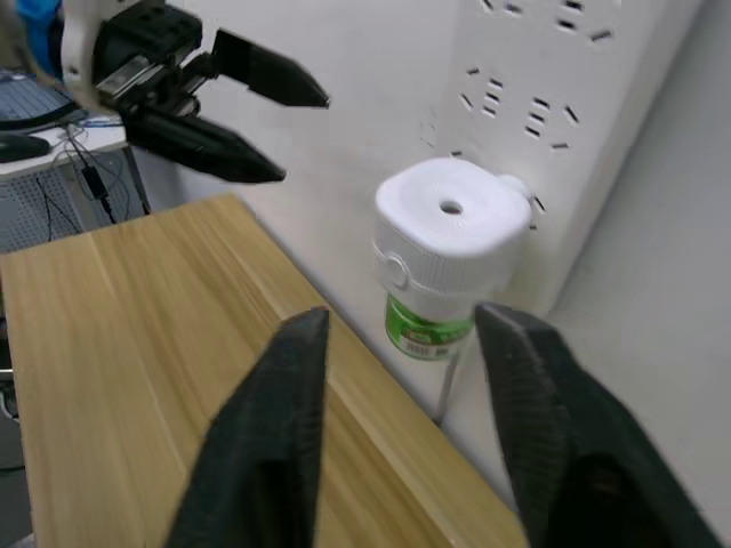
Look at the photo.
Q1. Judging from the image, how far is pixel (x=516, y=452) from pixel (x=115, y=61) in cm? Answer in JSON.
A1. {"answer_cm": 23.5}

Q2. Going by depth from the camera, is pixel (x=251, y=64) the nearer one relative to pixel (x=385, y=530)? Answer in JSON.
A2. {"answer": true}

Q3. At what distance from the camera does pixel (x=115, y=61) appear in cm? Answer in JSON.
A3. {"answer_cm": 20.8}

